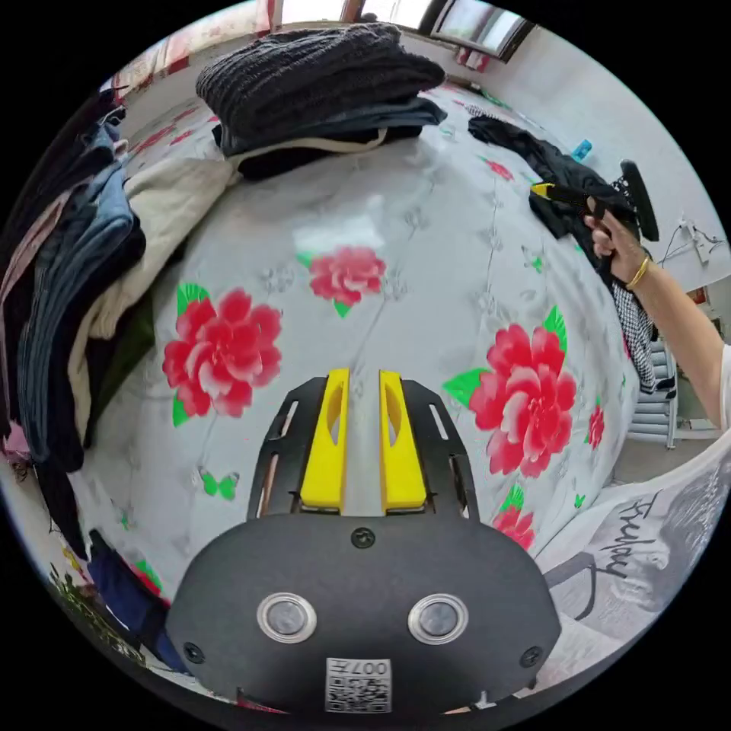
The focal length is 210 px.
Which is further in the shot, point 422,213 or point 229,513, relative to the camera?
point 422,213

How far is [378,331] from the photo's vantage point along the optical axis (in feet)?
0.80

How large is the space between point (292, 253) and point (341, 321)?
0.385ft

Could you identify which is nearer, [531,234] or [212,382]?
[212,382]

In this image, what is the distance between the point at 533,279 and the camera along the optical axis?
0.932 ft

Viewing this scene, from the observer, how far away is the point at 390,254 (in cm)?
25.8

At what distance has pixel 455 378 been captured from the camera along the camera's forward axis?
24.4cm

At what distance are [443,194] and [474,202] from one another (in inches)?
2.57

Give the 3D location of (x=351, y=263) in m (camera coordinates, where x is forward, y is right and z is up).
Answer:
(0.250, -0.022, 0.135)

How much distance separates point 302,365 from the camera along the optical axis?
229 millimetres

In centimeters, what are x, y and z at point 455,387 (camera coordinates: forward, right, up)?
(24.3, 10.4, -1.8)

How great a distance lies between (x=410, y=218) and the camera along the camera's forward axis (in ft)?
0.89

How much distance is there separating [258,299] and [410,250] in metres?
0.21

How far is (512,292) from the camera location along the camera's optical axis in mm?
273

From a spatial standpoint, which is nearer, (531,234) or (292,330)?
(292,330)

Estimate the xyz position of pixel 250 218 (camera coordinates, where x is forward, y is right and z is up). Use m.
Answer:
(0.245, -0.177, 0.229)

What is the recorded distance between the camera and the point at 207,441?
0.21 meters

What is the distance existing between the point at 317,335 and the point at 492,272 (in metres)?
0.27

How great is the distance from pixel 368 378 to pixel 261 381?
0.393 ft

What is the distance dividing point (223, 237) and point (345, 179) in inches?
8.59

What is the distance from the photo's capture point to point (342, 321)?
0.24 metres
